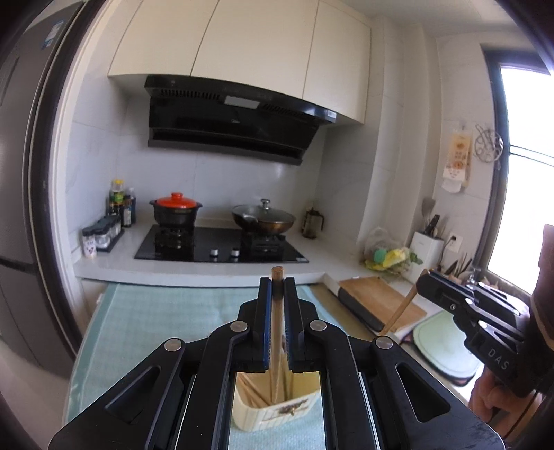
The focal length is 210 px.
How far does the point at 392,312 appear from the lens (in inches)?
23.69

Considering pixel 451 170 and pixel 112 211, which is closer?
pixel 451 170

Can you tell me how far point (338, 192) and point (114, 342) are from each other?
1227 mm

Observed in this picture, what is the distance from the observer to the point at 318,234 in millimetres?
1346

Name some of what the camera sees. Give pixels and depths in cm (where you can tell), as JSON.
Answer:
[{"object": "cream utensil holder", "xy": [277, 410], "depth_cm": 25.0}, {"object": "wooden chopstick", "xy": [276, 332]}]

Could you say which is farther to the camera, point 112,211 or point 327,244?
point 327,244

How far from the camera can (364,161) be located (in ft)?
3.254

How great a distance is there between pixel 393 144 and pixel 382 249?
1.804ft

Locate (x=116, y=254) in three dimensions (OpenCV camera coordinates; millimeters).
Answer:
(-625, 101, 669)

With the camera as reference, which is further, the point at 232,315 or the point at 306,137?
the point at 306,137

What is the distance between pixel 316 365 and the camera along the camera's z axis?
66mm

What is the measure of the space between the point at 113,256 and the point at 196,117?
2.365ft

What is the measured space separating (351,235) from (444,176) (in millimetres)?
598

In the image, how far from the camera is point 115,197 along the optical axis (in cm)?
85.0

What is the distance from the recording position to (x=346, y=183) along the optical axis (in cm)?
112.2

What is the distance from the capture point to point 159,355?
0.060 metres

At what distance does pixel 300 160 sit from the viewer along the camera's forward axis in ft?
3.989

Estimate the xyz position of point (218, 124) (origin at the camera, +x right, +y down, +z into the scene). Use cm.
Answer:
(-27.8, -51.5, 93.5)
